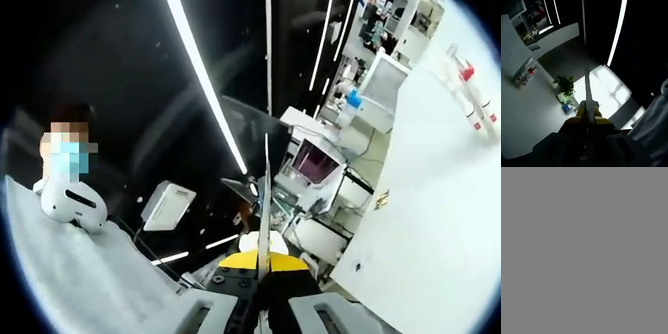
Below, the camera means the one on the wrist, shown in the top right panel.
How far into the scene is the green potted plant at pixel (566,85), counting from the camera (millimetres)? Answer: That's 1162 millimetres.
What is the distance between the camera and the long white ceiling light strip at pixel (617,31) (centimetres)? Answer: Somewhere near 127.5 centimetres.
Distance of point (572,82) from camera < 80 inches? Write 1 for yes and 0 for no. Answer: 1
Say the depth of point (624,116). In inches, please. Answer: The camera is 85.0 inches from point (624,116).
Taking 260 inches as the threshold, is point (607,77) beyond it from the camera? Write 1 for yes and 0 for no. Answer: 0
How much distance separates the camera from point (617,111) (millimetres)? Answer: Its depth is about 2261 millimetres.
